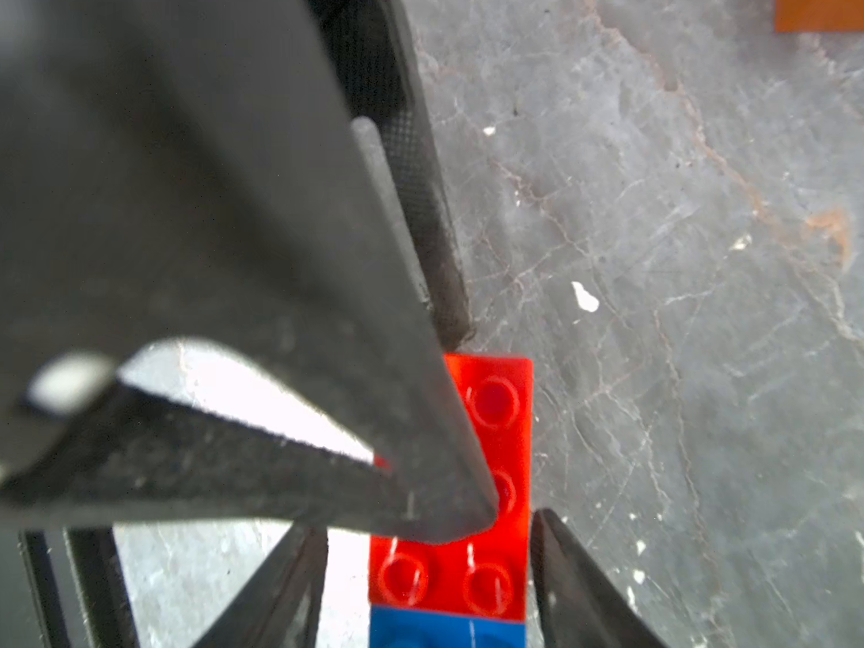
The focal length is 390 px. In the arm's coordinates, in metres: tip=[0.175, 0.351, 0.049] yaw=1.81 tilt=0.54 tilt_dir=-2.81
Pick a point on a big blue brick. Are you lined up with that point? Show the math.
Big blue brick: pixel (408, 633)
Where the gripper would land: (429, 530)
Gap right in the picture ≈ -0.003 m
Gap up in the picture ≈ -0.011 m
Picture right, in the arm's axes = (cos(yaw), sin(yaw)) = (cos(1.81), sin(1.81)) = (-0.237, 0.972)
Picture up, in the arm's axes = (-sin(yaw), cos(yaw)) = (-0.972, -0.237)
Move = gap right × picture right + gap up × picture up = -0.003 × (-0.237, 0.972) + (-0.011) × (-0.972, -0.237) = (0.011, 0.000) m
Goal = tip + move = (0.175, 0.351) + (0.011, 0.000) = (0.186, 0.351) m
Length of the move = √(0.011² + 0.000²) = 0.011 m
Lined up (within 0.02 m)? 0.011 < 0.02, so yes
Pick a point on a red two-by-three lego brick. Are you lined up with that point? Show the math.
Red two-by-three lego brick: pixel (465, 578)
Where the gripper would land: (429, 530)
Gap right in the picture ≈ 0.008 m
Gap up in the picture ≈ 0.000 m
Picture right, in the arm's axes = (cos(yaw), sin(yaw)) = (cos(1.81), sin(1.81)) = (-0.237, 0.972)
Picture up, in the arm's axes = (-sin(yaw), cos(yaw)) = (-0.972, -0.237)
Move = gap right × picture right + gap up × picture up = 0.008 × (-0.237, 0.972) + 0.000 × (-0.972, -0.237) = (-0.002, 0.008) m
Goal = tip + move = (0.175, 0.351) + (-0.002, 0.008) = (0.173, 0.359) m
Length of the move = √((-0.002)² + 0.008²) = 0.008 m
Lined up (within 0.02 m)? 0.008 < 0.02, so yes
